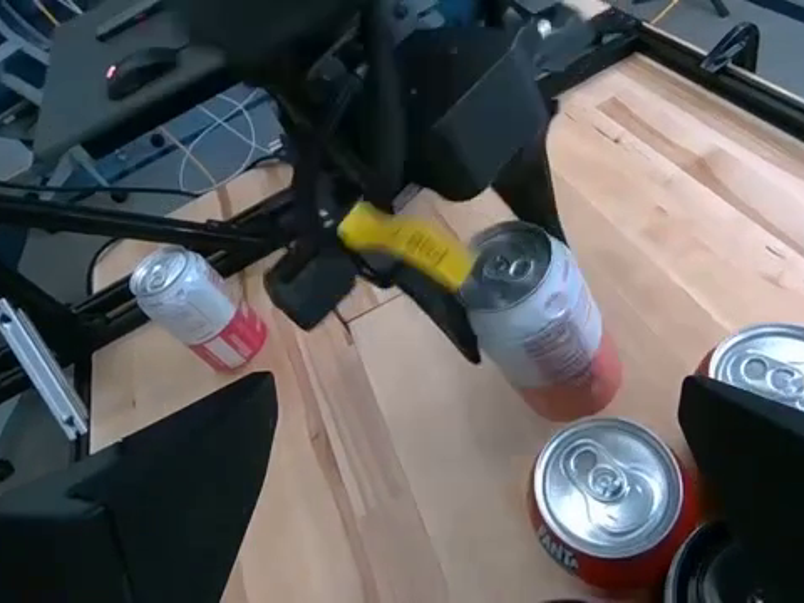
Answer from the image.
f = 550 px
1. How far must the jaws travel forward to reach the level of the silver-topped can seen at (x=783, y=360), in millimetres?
Something like 97 millimetres.
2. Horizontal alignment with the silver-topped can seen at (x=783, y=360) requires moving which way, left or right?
Looks like right.
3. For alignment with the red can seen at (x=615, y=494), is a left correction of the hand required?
no
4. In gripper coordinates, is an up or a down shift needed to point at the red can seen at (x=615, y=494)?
In the gripper's own frame, pointing straight at the red can seen at (x=615, y=494) requires the gripper to move down.
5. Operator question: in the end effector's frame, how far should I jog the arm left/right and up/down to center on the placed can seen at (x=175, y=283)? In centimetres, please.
In the gripper's own frame, pointing the fingers straight at the placed can seen at (x=175, y=283) calls for a shift of 22.9 centimetres to the left and 8.6 centimetres down.
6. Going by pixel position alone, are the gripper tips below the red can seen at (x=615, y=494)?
No.
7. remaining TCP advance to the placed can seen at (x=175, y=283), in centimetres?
I'd say 32.3 centimetres.
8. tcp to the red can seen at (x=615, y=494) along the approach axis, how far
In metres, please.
Close to 0.069 metres.
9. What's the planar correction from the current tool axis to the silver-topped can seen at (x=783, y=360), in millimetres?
In the gripper's own frame, pointing the fingers straight at the silver-topped can seen at (x=783, y=360) calls for a shift of 125 millimetres to the right and 42 millimetres down.
